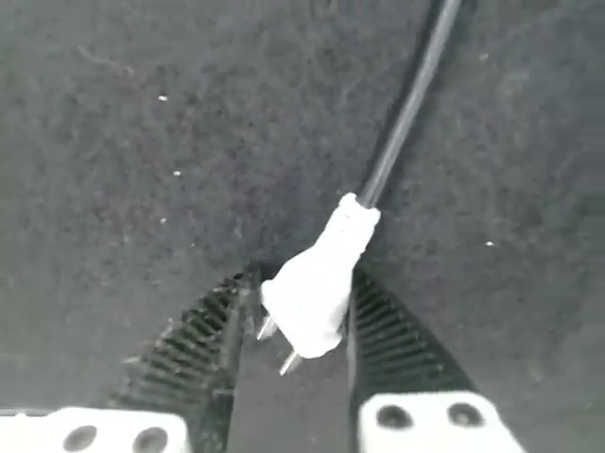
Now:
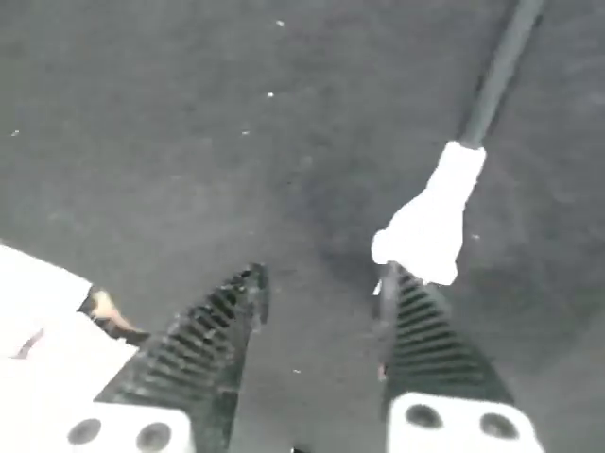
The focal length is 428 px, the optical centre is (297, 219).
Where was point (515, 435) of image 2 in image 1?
on the gripper
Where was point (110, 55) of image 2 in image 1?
[37, 162]
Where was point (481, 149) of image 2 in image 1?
moved
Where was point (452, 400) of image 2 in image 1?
on the gripper
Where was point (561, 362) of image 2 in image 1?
out of view
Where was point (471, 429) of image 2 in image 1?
on the gripper
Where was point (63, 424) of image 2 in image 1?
on the gripper
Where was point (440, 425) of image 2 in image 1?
on the gripper
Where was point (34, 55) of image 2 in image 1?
out of view
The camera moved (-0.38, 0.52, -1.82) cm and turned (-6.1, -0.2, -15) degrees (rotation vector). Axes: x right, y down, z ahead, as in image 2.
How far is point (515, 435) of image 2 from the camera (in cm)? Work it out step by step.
In image 1: it moves with the camera, so can't triangulate
Estimated depth: about 7.3 cm
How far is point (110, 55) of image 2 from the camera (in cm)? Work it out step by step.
In image 1: (37, 162)
Lens distortion: small
Corrected for the turn = (37, 162) rotated by (6.1, 0.2, 15) degrees = (62, 48)
Parallax in x = 62 - 110 = -48 px
Pixels from centre = 62 - 297 = -235 px
Depth = (focal length * move right - pixels from centre * move ahead) / parallax = (428 * (-0.38) - (-235) * (-1.82)) / (-48) = (-162.64 - 427.7) / (-48) = -590.34 / (-48) = 12.3 cm
